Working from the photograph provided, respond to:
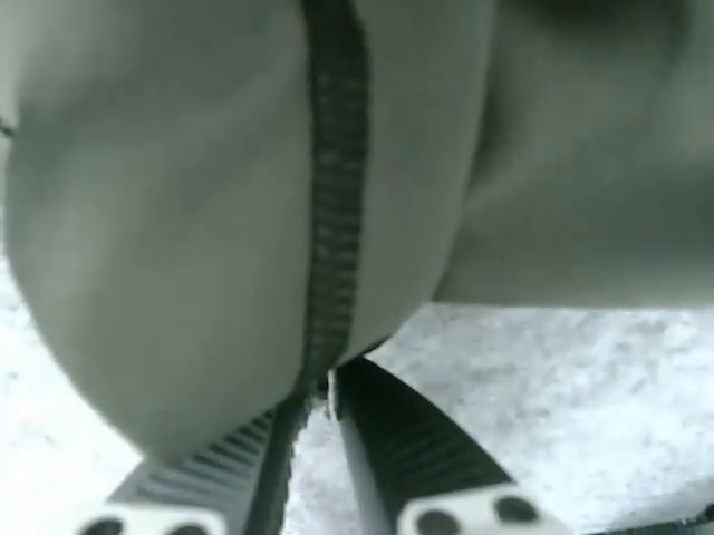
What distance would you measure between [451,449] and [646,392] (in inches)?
3.55

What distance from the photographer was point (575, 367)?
5.39 inches

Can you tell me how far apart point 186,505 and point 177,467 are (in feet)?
0.04

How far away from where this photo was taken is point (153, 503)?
0.08 m

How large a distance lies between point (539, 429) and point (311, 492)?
3.47 inches

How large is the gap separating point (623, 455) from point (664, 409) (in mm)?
43

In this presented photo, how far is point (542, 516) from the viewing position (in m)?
0.07

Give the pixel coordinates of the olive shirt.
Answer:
(169,223)

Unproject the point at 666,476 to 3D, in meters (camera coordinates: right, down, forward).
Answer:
(0.131, 0.086, 0.208)

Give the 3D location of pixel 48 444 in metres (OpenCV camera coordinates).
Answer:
(-0.090, 0.054, 0.154)

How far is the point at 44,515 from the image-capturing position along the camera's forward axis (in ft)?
0.63

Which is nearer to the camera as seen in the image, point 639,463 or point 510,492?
point 510,492

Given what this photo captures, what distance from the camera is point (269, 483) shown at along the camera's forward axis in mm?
85

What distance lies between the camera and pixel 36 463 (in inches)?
6.30

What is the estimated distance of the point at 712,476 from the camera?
0.21 metres

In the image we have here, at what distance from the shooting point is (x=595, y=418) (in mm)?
163

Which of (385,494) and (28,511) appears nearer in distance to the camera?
(385,494)

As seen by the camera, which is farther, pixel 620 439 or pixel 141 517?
pixel 620 439
